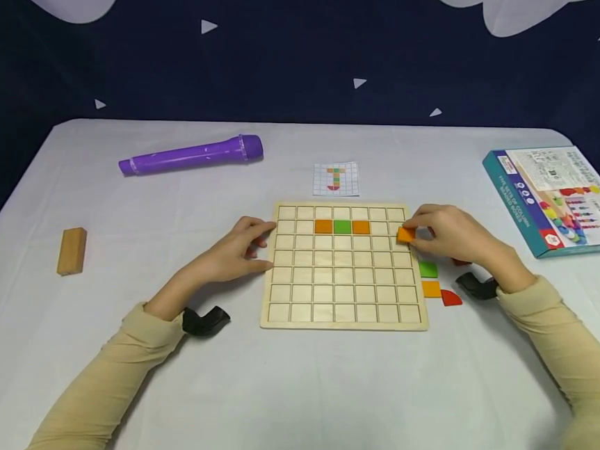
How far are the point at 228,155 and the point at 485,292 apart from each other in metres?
0.45

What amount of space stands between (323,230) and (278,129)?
0.866 feet

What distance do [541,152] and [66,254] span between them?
781 millimetres

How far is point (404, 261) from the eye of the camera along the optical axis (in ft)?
1.56

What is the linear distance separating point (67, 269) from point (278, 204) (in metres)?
0.30

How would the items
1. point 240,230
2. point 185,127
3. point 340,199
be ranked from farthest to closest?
point 185,127 > point 340,199 > point 240,230

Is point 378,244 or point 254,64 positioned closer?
point 378,244

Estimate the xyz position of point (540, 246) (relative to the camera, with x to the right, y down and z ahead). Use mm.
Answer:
(360, 35, 464)

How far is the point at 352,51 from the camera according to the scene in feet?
1.74

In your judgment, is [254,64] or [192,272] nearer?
[192,272]

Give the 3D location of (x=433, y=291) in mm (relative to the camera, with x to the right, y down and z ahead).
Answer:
(187, 105, 447)

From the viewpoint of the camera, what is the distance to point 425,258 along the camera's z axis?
1.565ft

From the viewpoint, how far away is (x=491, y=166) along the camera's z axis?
556mm

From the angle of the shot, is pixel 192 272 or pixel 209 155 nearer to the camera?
pixel 192 272

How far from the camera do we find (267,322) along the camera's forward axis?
43.2cm

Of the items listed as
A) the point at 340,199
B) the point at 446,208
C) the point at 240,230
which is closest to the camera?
the point at 446,208

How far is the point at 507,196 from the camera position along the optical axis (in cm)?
52.2

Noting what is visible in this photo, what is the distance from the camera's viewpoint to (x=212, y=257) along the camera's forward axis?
0.41 metres

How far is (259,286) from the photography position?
45.8 centimetres

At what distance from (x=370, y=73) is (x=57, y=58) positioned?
1.596 feet

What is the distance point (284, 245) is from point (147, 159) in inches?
10.93

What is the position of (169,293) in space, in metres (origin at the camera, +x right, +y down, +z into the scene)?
(-0.145, 0.085, 0.381)

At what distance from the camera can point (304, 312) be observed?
43.5cm
